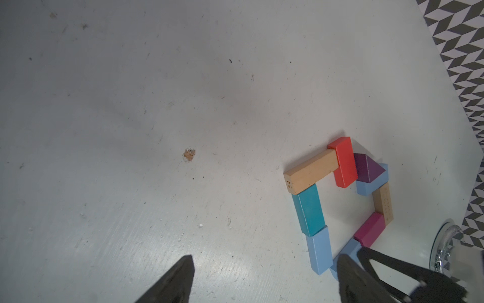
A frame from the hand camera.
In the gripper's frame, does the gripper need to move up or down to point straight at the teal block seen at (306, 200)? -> down
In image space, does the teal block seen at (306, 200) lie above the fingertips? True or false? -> true
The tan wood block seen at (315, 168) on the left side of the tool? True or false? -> false
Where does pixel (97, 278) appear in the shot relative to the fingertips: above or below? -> below
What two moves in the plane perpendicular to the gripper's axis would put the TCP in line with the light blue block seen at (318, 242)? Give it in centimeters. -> 9 centimeters right, 11 centimeters down
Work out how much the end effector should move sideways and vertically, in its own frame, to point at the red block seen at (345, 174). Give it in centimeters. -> 13 centimeters right, 4 centimeters down
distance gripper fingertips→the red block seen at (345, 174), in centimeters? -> 20 centimeters
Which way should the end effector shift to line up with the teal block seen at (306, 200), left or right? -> right
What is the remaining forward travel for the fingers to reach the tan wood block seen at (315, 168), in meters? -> 0.12 meters
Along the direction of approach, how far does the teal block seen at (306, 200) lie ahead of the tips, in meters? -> 0.11 meters
